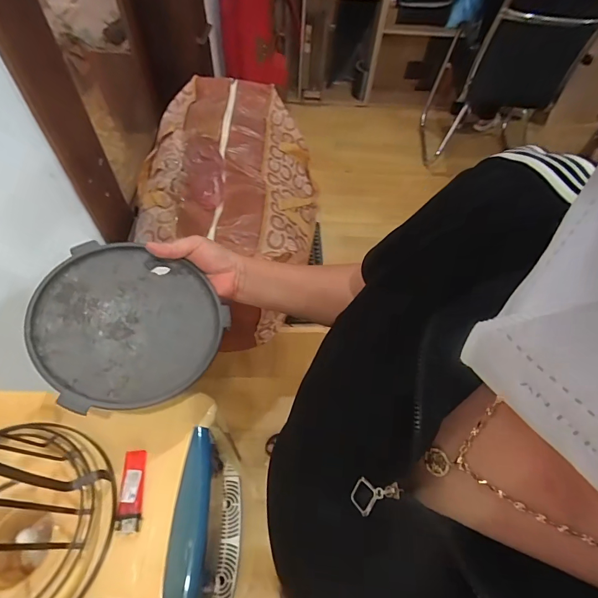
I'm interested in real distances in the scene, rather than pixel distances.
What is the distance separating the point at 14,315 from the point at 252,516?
919 millimetres

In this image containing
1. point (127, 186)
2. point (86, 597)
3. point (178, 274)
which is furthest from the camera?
point (127, 186)

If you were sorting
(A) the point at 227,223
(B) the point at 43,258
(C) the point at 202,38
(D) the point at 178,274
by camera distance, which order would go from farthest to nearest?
(C) the point at 202,38 → (A) the point at 227,223 → (B) the point at 43,258 → (D) the point at 178,274

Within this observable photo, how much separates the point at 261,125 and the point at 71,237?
648mm

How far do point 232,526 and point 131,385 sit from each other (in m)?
0.490

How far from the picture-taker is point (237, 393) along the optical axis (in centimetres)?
140.0

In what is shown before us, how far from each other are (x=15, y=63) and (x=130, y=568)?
2.419 ft

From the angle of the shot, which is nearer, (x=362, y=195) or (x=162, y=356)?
(x=162, y=356)

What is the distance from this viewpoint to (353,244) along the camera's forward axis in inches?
73.16

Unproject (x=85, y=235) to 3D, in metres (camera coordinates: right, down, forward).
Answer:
(-0.456, -0.136, 0.802)

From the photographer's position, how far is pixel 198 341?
0.416 m

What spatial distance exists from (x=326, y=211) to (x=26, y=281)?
1435 mm

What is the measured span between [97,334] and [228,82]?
3.450ft

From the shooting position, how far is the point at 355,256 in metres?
1.820

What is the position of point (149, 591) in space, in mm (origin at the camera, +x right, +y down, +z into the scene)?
(-139, 270, 348)

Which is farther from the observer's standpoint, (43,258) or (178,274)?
(43,258)

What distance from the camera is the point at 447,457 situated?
22.7cm

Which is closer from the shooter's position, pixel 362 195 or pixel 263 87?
pixel 263 87

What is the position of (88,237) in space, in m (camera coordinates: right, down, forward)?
(-0.453, -0.133, 0.808)

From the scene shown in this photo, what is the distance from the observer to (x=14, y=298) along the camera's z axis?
0.698 metres

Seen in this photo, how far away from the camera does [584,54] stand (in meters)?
1.686

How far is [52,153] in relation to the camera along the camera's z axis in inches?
27.83

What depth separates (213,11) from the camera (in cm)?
173.9
